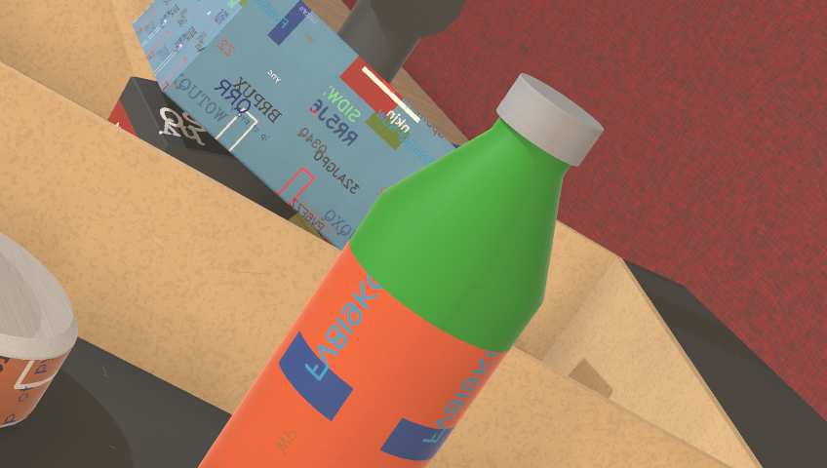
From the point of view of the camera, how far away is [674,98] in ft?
14.01

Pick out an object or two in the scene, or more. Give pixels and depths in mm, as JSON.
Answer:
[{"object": "bottle", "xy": [418, 301], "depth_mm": 479}]

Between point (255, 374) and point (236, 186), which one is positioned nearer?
point (255, 374)

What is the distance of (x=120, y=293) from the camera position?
1.947 feet

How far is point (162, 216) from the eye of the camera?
58.5cm

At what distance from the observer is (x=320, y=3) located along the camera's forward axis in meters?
5.46

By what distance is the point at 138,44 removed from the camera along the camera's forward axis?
82.0 centimetres

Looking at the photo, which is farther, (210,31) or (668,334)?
(668,334)

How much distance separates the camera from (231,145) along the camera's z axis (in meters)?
0.61

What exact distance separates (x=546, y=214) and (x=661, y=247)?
367.1cm

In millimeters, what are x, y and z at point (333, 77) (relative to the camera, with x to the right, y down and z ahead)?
(-30, -58, 617)

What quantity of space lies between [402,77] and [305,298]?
4.59 metres

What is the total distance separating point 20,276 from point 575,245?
0.43 metres

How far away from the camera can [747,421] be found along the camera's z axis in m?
1.09

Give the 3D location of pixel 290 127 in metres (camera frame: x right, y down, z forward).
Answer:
(-0.046, -0.040, 0.618)

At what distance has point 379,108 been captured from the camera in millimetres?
623

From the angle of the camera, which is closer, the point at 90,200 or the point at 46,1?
the point at 90,200

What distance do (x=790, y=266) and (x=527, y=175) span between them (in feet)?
11.12
